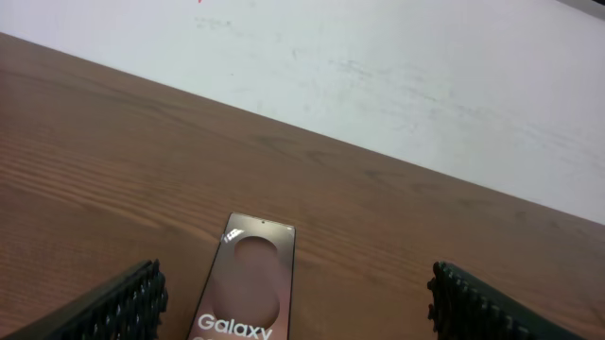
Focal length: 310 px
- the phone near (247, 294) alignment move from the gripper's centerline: 5.1 cm left, 14.6 cm down.
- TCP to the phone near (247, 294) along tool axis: 12.5 cm.
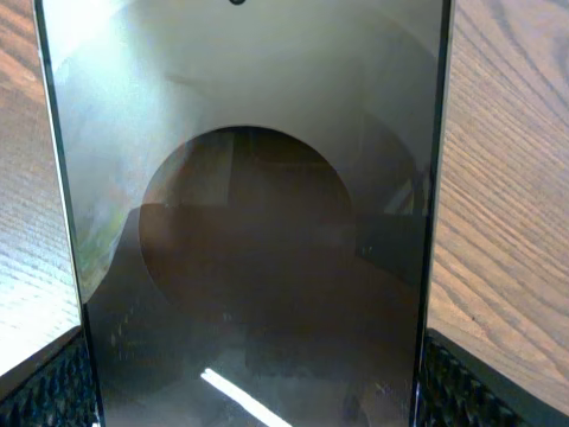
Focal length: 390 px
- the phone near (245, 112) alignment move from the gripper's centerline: 0.3 cm left, 5.7 cm up.
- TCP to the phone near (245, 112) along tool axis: 0.5 cm.
